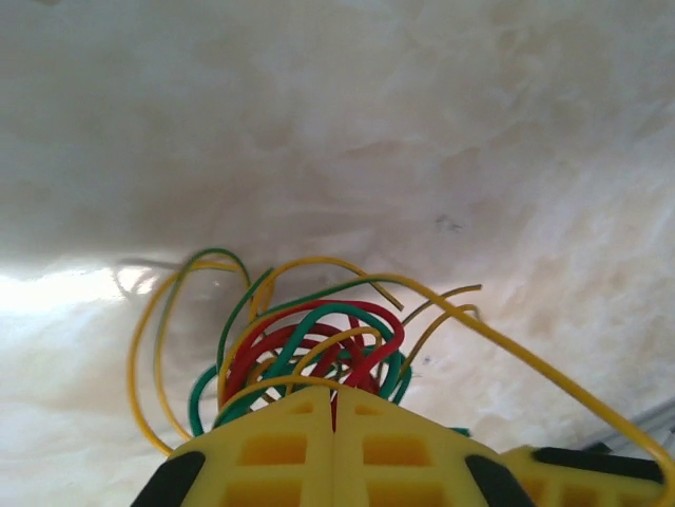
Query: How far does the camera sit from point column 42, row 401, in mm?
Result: 116
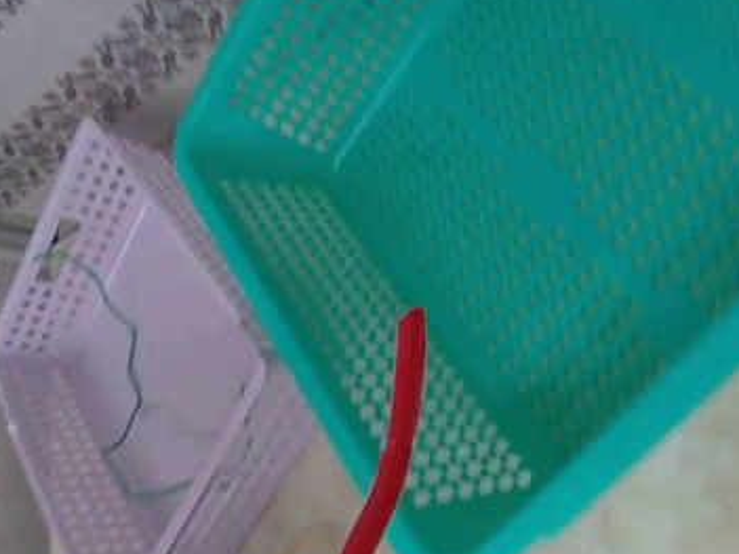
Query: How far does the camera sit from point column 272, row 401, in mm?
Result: 489
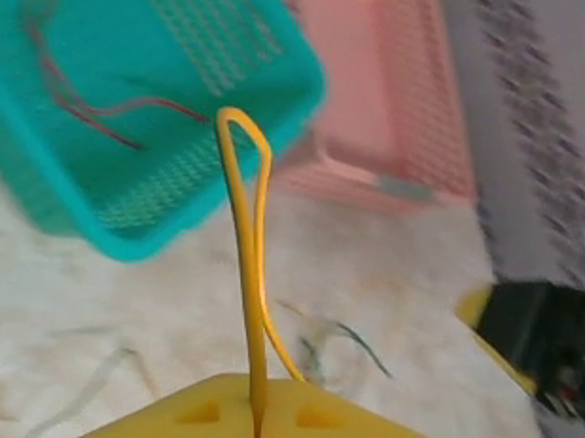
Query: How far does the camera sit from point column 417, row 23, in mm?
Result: 802
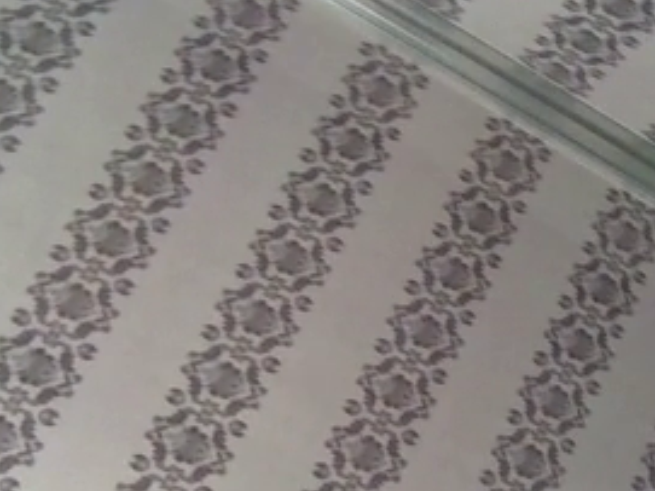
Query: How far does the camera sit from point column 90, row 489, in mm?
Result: 748
